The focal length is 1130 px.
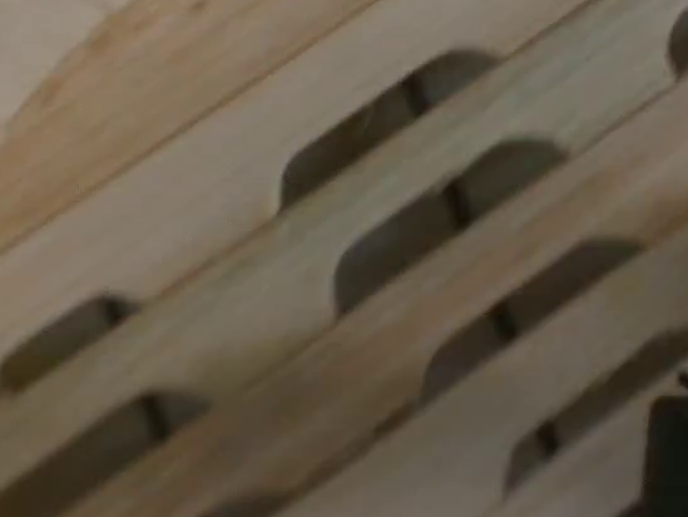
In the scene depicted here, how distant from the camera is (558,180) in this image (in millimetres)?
129

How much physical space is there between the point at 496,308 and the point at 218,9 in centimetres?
4.5

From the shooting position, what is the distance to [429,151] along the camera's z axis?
0.129 metres

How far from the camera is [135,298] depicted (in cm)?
12.9

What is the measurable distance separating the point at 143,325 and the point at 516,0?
0.055m

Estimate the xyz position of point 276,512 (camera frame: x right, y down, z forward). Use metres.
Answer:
(-0.007, 0.028, 0.128)

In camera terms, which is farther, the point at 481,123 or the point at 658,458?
the point at 481,123

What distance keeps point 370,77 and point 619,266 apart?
3.6 cm

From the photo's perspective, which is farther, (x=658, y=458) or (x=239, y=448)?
(x=239, y=448)

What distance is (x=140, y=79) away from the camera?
127 millimetres

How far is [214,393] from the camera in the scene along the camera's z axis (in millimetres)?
129

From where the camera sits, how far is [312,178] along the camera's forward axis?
5.10 inches

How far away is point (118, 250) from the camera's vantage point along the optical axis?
128mm

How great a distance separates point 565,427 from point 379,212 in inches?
1.27

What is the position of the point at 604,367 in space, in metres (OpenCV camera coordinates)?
(0.030, 0.013, 0.127)

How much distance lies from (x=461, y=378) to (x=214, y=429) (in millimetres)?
27

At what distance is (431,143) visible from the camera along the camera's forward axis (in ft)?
0.423

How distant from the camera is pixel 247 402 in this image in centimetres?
12.8

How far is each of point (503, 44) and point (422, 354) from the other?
0.120 feet

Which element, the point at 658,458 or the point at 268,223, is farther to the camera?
the point at 268,223

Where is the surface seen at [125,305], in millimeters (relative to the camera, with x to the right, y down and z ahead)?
(-23, 5, 129)
